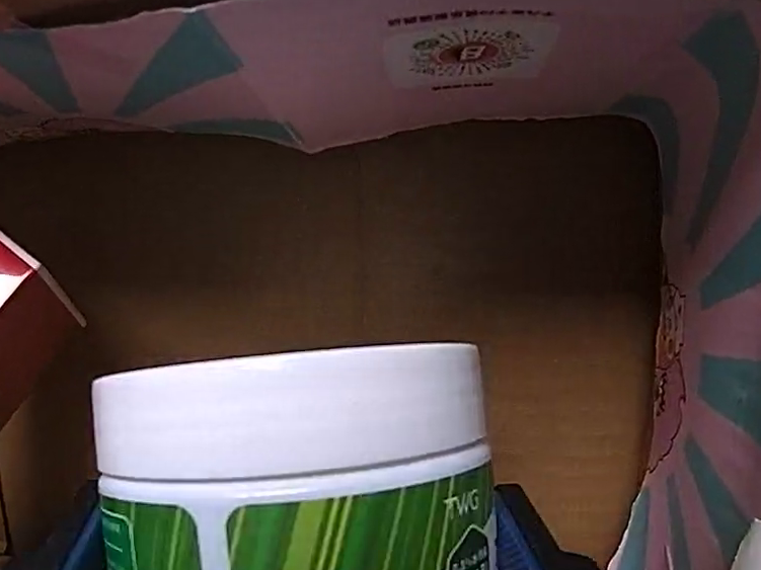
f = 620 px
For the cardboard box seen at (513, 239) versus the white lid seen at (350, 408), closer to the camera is the white lid.
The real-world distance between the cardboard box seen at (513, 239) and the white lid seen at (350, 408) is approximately 10 centimetres.
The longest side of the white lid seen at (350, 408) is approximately 6 centimetres.
